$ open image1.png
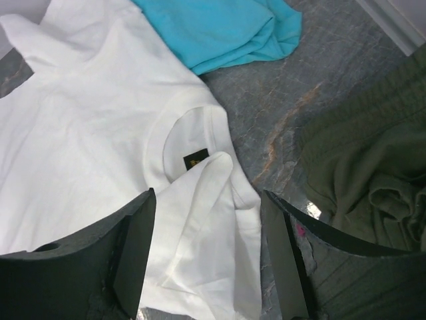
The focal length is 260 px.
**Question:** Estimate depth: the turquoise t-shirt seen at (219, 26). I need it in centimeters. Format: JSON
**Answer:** {"value_cm": 32.4}

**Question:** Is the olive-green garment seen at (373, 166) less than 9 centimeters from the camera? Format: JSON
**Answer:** {"value": false}

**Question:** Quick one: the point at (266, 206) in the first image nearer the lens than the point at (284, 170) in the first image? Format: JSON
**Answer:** {"value": true}

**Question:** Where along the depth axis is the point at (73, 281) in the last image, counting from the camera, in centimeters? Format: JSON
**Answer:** {"value_cm": 6.1}

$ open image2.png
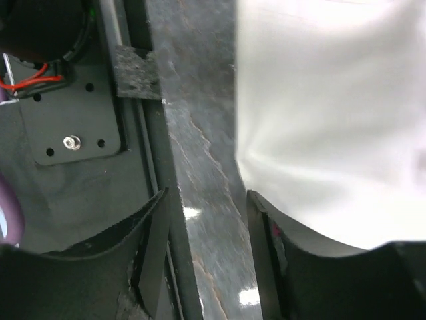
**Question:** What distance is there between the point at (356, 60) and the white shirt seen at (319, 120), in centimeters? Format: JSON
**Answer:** {"value_cm": 4.6}

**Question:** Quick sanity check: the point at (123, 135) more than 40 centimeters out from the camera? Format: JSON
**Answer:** {"value": false}

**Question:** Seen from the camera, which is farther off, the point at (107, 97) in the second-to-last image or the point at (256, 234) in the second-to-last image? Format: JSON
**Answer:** {"value": "point at (107, 97) in the second-to-last image"}

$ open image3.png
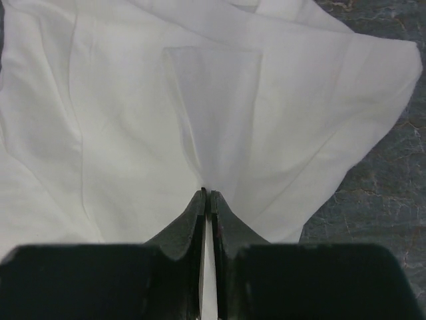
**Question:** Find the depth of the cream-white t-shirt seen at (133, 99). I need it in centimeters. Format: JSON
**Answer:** {"value_cm": 19.0}

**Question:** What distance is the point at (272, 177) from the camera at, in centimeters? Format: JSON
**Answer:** {"value_cm": 19.0}

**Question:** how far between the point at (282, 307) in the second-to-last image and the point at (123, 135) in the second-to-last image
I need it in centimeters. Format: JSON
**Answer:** {"value_cm": 15.7}

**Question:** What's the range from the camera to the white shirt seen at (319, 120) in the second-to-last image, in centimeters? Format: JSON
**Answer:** {"value_cm": 18.0}

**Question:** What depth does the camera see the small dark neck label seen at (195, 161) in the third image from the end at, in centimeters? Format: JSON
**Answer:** {"value_cm": 32.8}

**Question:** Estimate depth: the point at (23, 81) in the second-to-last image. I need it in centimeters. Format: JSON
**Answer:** {"value_cm": 18.1}

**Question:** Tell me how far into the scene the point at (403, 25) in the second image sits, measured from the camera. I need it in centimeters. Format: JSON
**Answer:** {"value_cm": 17.0}

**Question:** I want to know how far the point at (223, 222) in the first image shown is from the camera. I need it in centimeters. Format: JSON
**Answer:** {"value_cm": 31.8}

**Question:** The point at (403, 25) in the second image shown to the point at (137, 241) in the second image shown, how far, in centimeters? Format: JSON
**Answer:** {"value_cm": 20.8}

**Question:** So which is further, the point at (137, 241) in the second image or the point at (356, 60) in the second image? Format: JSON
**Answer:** {"value": "point at (356, 60) in the second image"}

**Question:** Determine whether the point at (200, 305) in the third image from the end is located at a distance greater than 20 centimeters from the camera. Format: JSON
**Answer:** {"value": true}

